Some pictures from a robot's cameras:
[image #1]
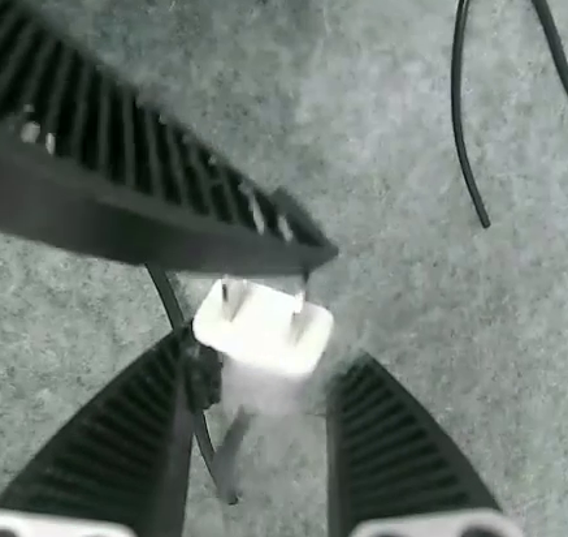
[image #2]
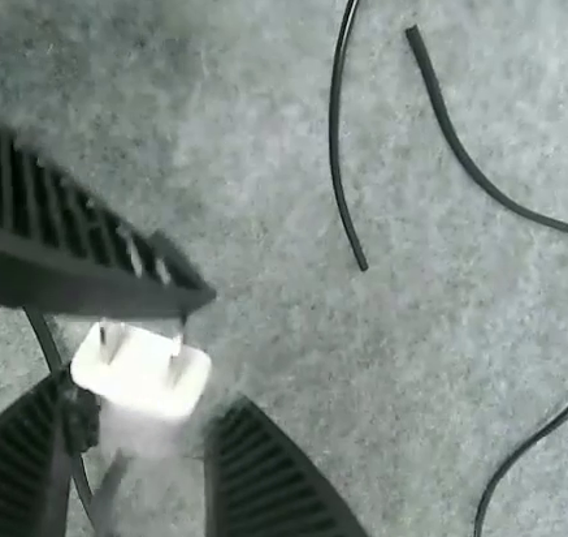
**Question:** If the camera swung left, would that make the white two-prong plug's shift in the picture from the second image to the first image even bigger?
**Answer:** Yes

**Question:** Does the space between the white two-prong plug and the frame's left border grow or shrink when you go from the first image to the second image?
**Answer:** Shrink

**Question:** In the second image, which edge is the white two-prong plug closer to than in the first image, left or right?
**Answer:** Left

